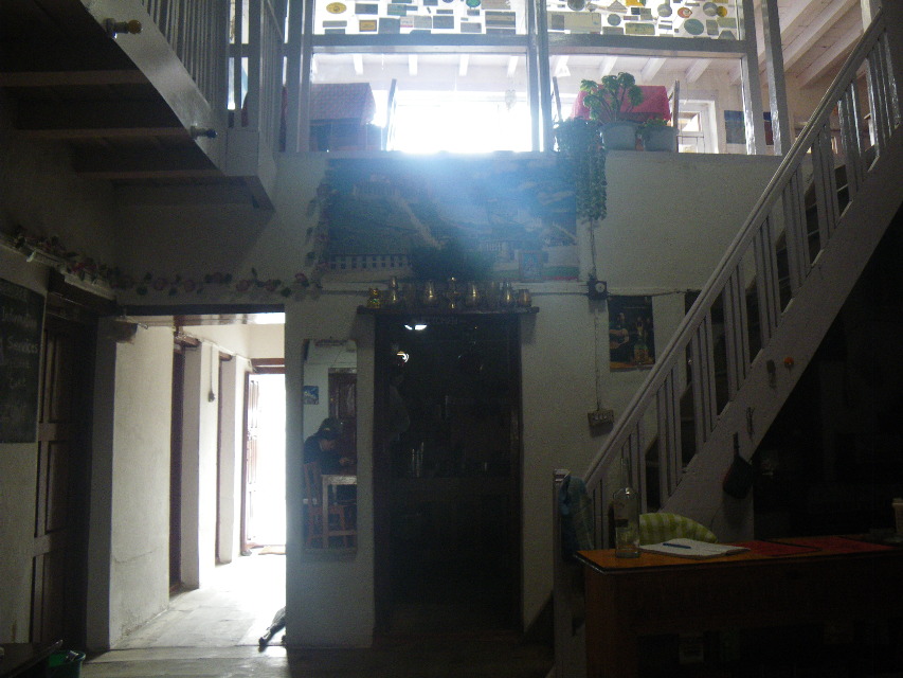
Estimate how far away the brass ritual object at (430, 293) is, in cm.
415.1
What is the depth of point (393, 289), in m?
4.10
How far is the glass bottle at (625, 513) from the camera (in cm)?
217.3
